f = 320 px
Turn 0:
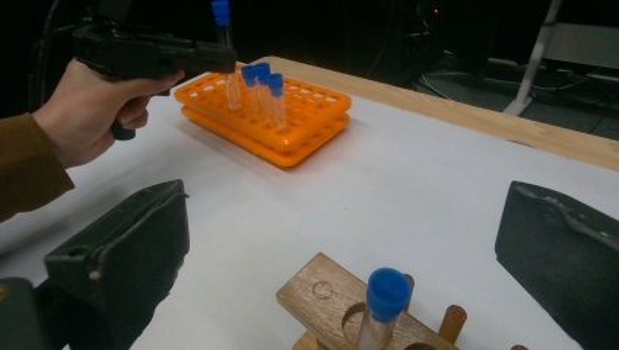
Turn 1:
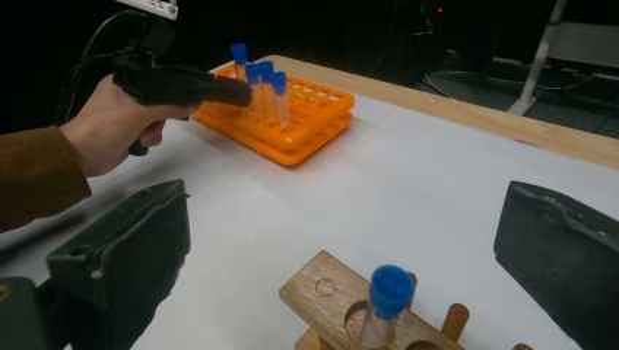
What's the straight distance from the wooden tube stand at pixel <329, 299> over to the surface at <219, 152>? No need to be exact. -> ~0.30 meters
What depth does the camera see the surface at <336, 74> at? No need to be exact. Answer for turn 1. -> ~0.61 meters
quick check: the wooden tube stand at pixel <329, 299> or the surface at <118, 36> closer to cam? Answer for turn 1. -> The wooden tube stand at pixel <329, 299>
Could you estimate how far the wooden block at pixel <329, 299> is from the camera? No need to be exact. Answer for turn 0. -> ~0.16 meters
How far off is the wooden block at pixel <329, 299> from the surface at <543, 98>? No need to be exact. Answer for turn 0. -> ~1.93 meters
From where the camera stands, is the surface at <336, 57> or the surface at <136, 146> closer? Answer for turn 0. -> The surface at <136, 146>
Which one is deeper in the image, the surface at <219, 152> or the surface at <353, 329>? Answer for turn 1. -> The surface at <219, 152>
